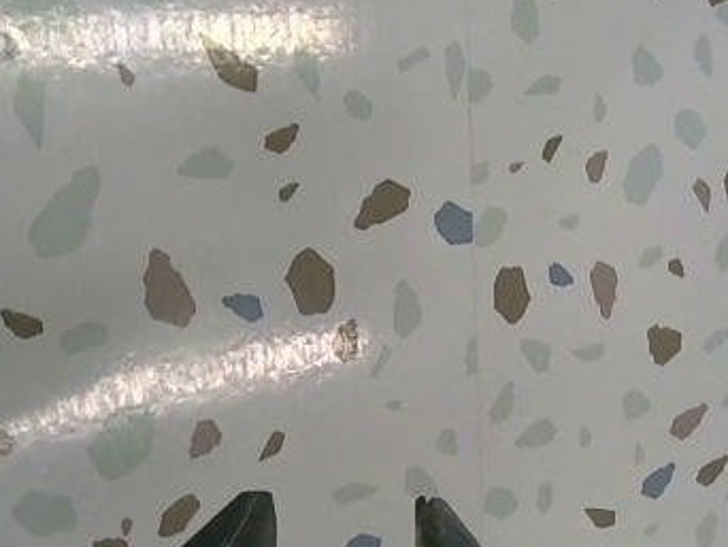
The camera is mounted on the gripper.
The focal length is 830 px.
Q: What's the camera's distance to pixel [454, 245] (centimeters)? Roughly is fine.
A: It's roughly 26 centimeters from the lens.
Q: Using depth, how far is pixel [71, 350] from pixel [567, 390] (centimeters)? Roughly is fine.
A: Around 17 centimeters.
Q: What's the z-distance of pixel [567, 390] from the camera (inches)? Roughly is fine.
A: It's 11 inches away.
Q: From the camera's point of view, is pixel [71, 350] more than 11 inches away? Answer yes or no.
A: no
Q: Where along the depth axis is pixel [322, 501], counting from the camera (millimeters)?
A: I'd say 245 millimeters.
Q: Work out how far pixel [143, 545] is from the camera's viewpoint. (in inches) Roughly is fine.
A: Pixel [143, 545] sits about 9 inches away.
